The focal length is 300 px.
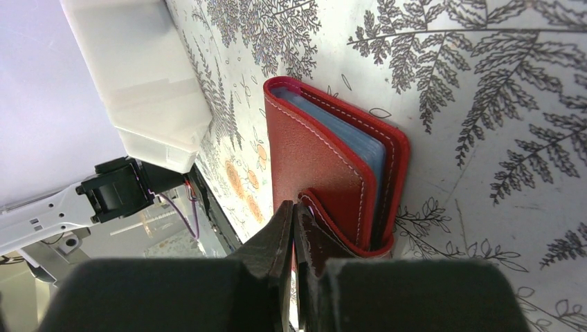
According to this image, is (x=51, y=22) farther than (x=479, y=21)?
Yes

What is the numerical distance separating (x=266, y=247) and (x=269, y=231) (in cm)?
1.6

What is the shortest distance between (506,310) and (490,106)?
0.180 feet

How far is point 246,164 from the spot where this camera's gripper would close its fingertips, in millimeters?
104

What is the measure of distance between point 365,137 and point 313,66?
41 millimetres

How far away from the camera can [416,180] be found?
0.320 ft

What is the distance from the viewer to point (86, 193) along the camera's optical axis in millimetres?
423

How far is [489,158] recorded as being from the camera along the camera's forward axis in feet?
0.244

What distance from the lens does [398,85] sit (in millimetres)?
90

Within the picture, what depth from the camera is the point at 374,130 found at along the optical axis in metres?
0.101

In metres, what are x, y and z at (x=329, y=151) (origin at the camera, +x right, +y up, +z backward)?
(0.012, 0.006, -0.104)

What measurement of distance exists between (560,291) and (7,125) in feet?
2.702

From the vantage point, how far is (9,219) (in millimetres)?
387

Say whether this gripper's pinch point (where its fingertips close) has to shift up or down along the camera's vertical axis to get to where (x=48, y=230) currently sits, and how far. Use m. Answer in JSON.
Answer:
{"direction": "down", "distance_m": 0.066}

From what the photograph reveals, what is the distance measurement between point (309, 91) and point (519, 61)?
76 millimetres

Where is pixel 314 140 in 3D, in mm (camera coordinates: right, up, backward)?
(7, 11, -110)

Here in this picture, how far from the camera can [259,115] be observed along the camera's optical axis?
18.5 cm

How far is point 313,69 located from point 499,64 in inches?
2.77

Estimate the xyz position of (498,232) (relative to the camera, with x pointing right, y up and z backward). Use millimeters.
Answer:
(54, -17, -79)

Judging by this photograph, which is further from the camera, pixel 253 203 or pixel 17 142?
pixel 17 142

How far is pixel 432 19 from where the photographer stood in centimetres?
7.4

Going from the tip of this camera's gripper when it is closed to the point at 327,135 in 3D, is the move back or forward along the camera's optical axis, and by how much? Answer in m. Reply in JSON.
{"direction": "back", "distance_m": 0.045}

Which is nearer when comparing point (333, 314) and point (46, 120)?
point (333, 314)

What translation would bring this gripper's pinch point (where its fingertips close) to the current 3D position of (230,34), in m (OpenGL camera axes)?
(-0.038, 0.098, -0.028)

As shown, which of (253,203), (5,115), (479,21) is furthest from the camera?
(5,115)

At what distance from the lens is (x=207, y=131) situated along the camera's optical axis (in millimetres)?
314

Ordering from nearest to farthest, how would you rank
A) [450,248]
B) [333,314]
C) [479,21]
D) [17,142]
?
1. [333,314]
2. [479,21]
3. [450,248]
4. [17,142]
